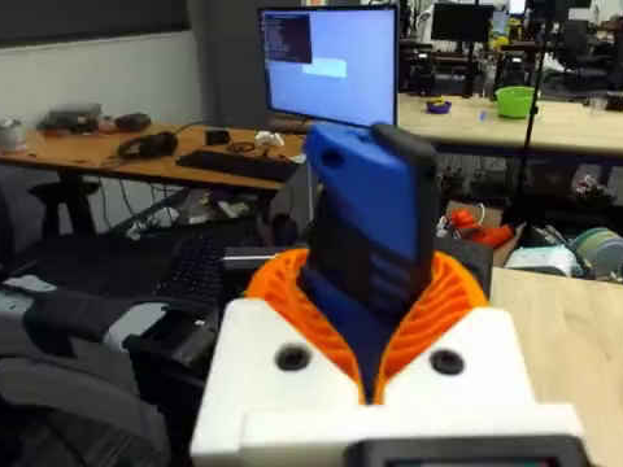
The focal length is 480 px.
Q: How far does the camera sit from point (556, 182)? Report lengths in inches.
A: 90 in
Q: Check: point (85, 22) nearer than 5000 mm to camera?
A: Yep
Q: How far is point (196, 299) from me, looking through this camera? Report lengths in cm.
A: 76 cm
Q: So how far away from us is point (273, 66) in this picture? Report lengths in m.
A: 1.60 m
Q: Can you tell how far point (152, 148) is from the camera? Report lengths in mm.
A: 1656 mm
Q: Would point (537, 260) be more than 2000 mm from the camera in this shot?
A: Nope
